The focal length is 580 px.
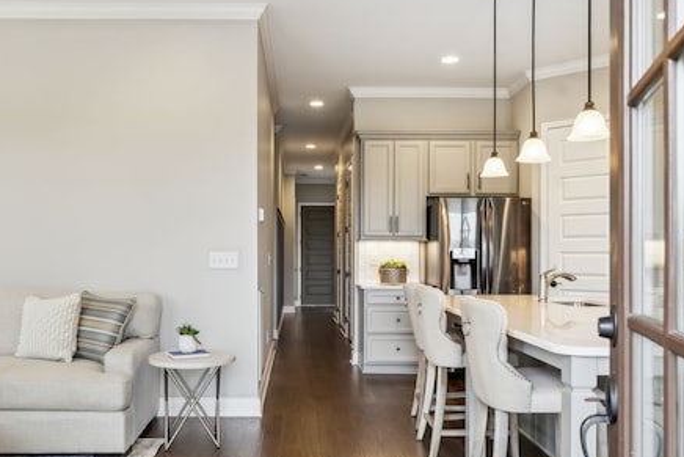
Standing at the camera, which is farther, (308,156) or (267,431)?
(308,156)

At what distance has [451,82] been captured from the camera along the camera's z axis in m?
5.98

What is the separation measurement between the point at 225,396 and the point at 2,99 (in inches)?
103

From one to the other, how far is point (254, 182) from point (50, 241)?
1.49 m

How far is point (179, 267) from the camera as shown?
13.1ft

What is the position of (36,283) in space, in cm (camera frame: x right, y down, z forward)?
(-214, 38, 391)

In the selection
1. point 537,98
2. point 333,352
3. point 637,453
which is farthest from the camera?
point 333,352

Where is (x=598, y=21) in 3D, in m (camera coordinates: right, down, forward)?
(1.87, -1.51, 4.52)

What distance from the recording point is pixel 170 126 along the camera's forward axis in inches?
159

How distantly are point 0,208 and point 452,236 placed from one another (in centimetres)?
377

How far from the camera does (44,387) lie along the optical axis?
3.00 m

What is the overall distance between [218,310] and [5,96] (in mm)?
2123

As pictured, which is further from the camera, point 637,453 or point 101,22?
point 101,22

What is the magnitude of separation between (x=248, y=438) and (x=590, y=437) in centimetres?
204

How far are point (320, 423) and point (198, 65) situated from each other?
2.63 meters

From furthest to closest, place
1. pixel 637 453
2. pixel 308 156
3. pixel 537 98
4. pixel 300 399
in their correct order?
pixel 308 156 → pixel 537 98 → pixel 300 399 → pixel 637 453

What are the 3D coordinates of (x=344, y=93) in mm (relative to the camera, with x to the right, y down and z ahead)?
(10, -1442, 6363)

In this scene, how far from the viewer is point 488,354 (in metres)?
2.40

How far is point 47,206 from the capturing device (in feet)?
13.0

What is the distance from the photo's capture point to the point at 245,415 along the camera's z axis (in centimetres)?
398

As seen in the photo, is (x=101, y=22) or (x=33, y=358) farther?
(x=101, y=22)

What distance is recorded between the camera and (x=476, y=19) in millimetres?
4479

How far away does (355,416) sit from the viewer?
4066mm
